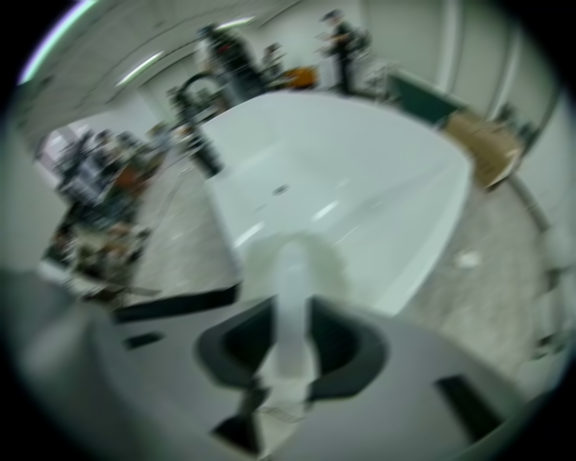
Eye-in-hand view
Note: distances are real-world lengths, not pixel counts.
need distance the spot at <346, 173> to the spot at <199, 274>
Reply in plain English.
Straight line: 120.3 cm.
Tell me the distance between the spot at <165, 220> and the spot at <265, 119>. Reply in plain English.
About 156.9 cm apart.
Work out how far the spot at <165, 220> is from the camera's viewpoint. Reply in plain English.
Roughly 129.0 cm from the viewpoint.
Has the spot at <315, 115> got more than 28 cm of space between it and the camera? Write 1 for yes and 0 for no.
1
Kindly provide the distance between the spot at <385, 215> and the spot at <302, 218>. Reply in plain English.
My estimate is 42.5 cm.
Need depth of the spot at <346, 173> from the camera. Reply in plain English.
That's 74.6 cm.
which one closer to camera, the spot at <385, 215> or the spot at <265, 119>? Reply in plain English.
The spot at <385, 215> is the nearer one.
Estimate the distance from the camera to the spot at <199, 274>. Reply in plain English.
It's 86.2 cm away.
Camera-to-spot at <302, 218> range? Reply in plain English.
I'd say 74.6 cm.
